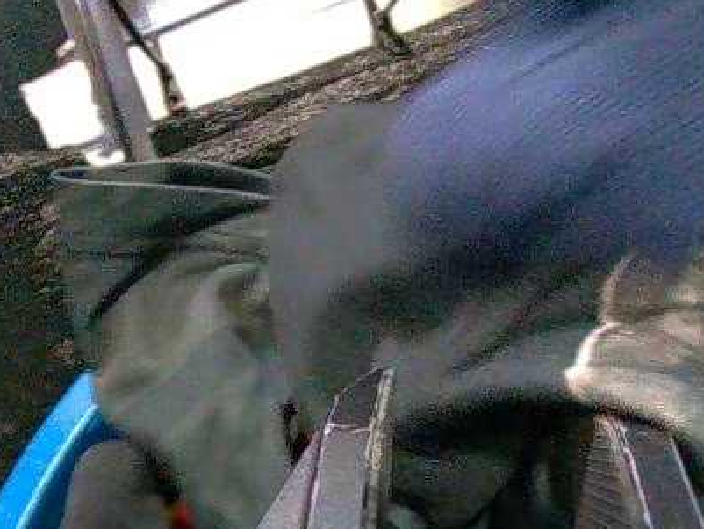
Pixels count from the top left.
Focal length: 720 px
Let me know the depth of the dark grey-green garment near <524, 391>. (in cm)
~9.2 cm
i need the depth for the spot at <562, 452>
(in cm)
~9.5 cm
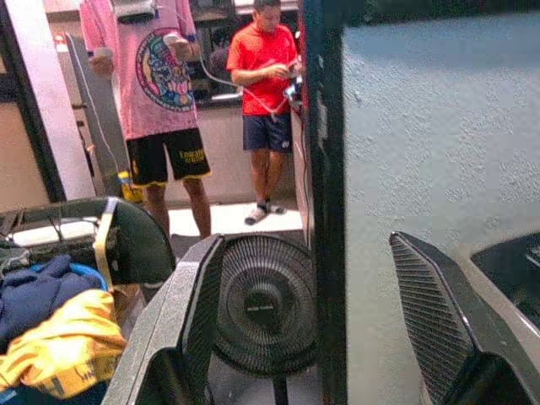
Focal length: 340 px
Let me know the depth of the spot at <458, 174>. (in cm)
~39.0 cm
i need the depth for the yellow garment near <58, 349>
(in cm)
~36.5 cm
